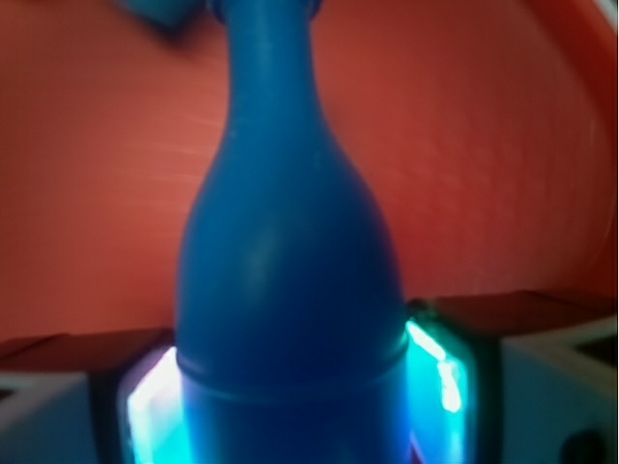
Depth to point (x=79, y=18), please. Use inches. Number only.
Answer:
3.5
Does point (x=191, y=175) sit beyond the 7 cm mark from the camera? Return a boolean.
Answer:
True
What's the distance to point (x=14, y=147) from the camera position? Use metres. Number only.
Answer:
0.095
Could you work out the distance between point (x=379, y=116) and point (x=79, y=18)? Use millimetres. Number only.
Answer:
97
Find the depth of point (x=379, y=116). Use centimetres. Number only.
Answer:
9.1
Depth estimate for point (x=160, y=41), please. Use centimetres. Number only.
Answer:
9.0
